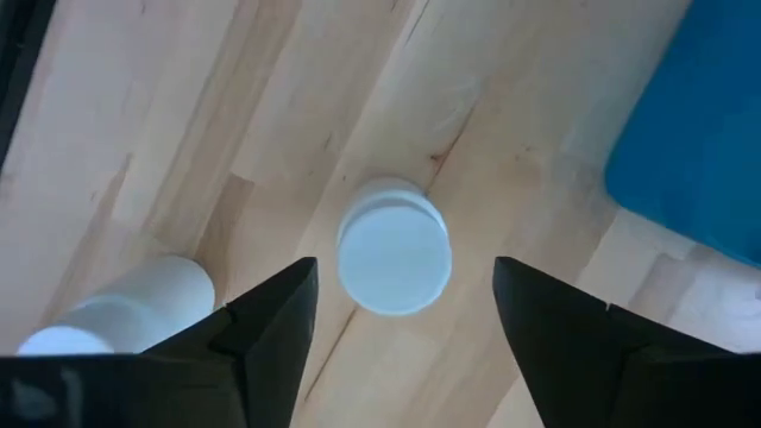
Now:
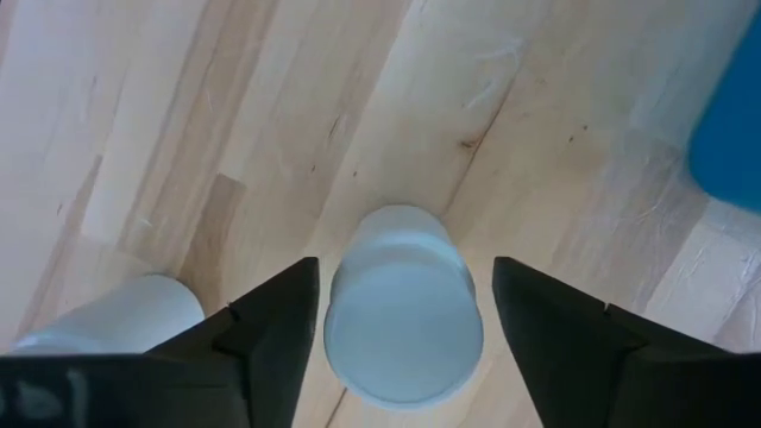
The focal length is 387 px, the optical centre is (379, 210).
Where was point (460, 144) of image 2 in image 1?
[430, 157]
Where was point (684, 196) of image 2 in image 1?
[601, 205]
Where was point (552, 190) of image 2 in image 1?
[500, 197]
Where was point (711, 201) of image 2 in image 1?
[621, 210]
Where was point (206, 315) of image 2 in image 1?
[215, 290]
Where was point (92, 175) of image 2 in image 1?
[122, 170]
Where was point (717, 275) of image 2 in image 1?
[624, 267]
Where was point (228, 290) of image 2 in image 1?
[236, 270]
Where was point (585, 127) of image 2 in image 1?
[528, 149]
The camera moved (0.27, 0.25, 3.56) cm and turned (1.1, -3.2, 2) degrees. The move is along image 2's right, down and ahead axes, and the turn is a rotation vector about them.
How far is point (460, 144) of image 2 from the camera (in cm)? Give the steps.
Same point in image 1: (430, 157)
Lens distortion: small
Without the rotation = (430, 157) rotated by (-1.1, 3.2, -2) degrees = (450, 162)
Disparity in y = 162 − 144 = 18 px
Pixels from centre = 162 − 210 = -48 px
Depth = (focal length × move down − pixels from centre × move ahead) / disparity = (387 × 0.25 − (-48) × 3.56) / 18 = (96.75 − (-170.88)) / 18 = 267.63 / 18 = 14.9 cm
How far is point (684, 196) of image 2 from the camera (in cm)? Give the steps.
Same point in image 1: (601, 205)
Lens distortion: small
Without the rotation = (601, 205) rotated by (-1.1, 3.2, -2) degrees = (630, 204)
Disparity in x = 630 − 684 = -54 px
Pixels from centre = 630 − 379 = 251 px
Depth = (focal length × move right − pixels from centre × move ahead) / disparity = (387 × 0.27 − 251 × 3.56) / (-54) = (104.49 − 893.56) / (-54) = -789.07 / (-54) = 14.6 cm
